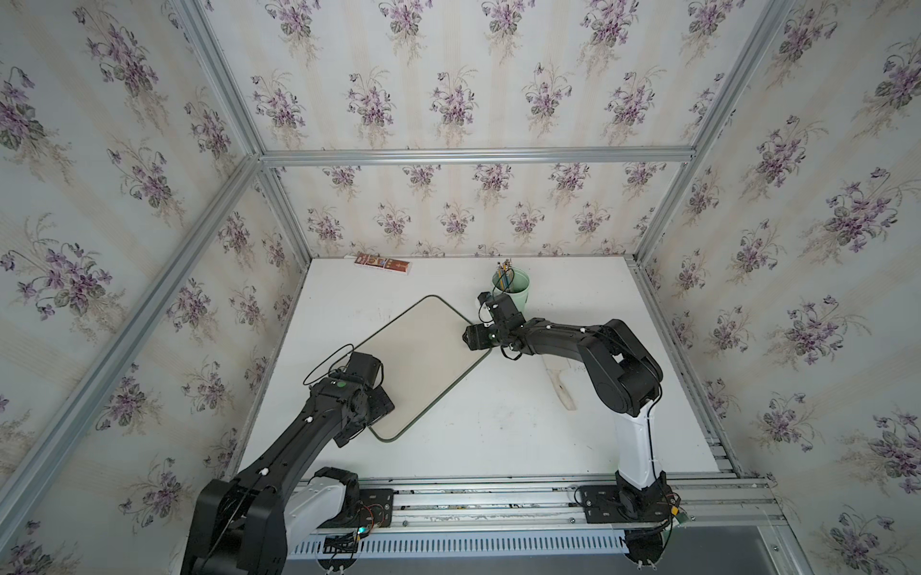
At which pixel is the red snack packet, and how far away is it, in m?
(362, 259), 1.205 m
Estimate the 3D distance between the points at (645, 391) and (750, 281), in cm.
53.6
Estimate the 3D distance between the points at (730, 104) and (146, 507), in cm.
151.1
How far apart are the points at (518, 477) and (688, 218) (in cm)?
87.6
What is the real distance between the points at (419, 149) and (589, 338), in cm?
70.6
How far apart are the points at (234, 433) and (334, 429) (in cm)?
49.7
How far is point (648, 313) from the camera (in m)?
1.09
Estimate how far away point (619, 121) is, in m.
0.93
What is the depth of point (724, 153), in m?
0.90
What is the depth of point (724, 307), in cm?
91.9
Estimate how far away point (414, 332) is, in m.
1.04
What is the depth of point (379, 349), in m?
1.02
